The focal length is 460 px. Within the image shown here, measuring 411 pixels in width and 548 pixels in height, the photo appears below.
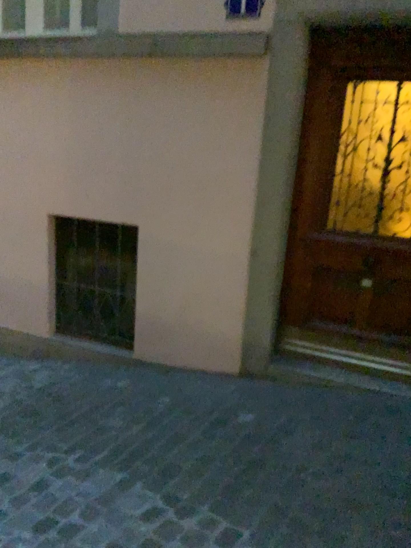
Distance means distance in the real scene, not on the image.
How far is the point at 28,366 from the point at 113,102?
195cm

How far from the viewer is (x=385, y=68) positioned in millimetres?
2584

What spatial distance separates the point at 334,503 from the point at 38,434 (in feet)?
4.88

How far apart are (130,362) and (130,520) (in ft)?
5.22

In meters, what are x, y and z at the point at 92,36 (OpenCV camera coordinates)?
(-0.73, -1.50, 2.97)

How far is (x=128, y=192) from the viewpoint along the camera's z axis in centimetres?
309

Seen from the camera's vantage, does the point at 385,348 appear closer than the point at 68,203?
Yes

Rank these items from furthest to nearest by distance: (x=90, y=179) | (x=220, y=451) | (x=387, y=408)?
(x=90, y=179) > (x=387, y=408) > (x=220, y=451)

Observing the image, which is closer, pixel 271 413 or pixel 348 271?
pixel 271 413

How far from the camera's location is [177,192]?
296 cm

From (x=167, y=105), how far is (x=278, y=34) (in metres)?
0.77

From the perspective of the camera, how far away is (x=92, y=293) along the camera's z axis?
356cm

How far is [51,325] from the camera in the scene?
361 centimetres

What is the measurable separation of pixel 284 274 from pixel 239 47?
4.54 ft

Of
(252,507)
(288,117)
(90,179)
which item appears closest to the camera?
(252,507)

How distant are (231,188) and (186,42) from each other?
898 mm

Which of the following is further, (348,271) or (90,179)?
(90,179)

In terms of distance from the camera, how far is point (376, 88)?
265 centimetres

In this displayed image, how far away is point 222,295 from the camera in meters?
2.99

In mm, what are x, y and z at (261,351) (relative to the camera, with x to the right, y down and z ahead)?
(364, 536, 2971)

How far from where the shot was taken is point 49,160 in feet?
10.8

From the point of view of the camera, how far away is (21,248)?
3551mm

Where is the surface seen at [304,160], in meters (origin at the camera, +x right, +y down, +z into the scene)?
(0.61, -0.66, 2.84)
